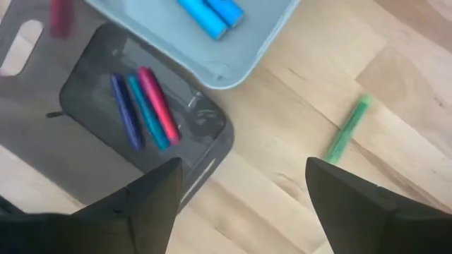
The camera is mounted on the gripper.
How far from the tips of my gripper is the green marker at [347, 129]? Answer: The fingertips are 7.0 inches from the green marker at [347, 129].
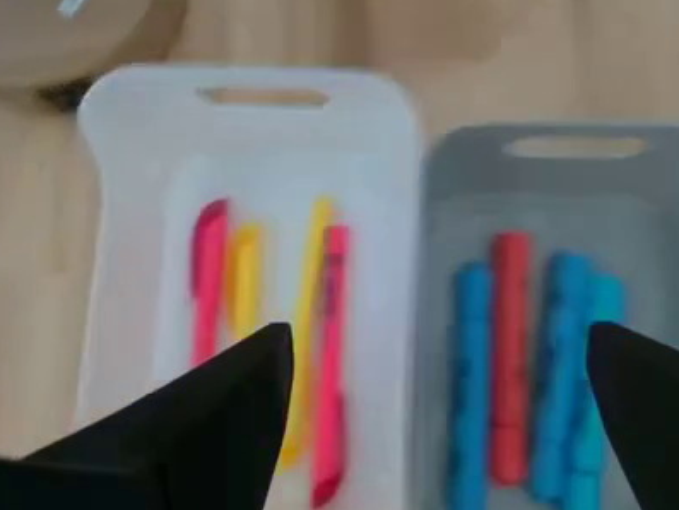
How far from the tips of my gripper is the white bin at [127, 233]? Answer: The fingertips are 7.9 inches from the white bin at [127, 233].
